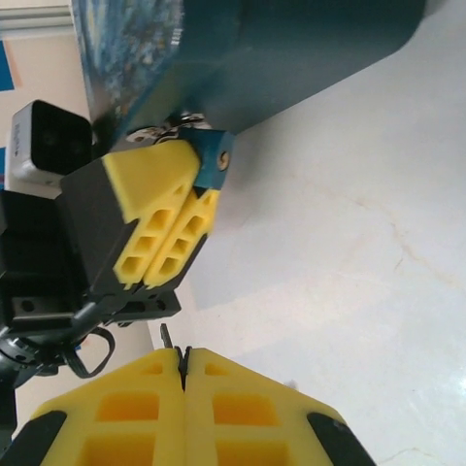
<question>how far in front of the tool tip is the painted tin @ x=299, y=49, along the approach
Give it in centimeters. Just the number.</question>
<answer>4.9</answer>
<question>Which horizontal and vertical shift centers the end effector on the painted tin @ x=299, y=49? Give it in centimeters. Just the number. Positive means right and down.</question>
<answer>(3.1, -7.1)</answer>
